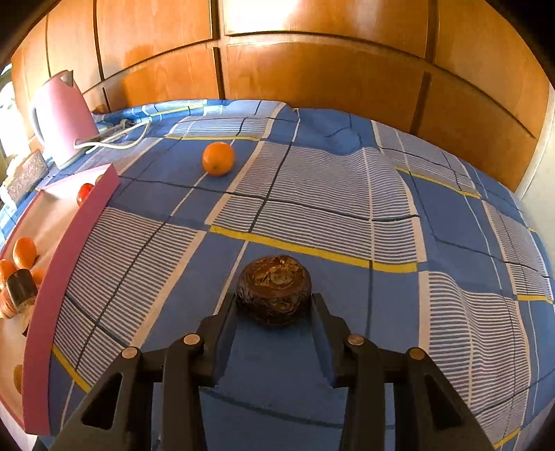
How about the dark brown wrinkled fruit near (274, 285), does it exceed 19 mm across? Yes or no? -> yes
